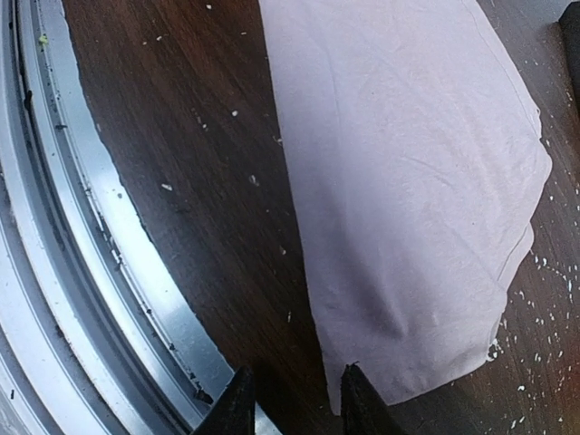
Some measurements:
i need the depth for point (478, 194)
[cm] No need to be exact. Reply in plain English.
Point (478, 194) sits 13 centimeters from the camera.

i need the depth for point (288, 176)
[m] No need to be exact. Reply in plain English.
Point (288, 176) has a depth from the camera of 0.11 meters.

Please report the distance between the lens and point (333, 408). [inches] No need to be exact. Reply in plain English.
The estimated depth of point (333, 408) from the camera is 4 inches.

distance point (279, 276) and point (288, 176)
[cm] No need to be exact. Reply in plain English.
The direct distance between point (279, 276) and point (288, 176) works out to 4 centimeters.

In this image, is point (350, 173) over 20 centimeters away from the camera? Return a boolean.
False

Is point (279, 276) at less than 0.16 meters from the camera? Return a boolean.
True

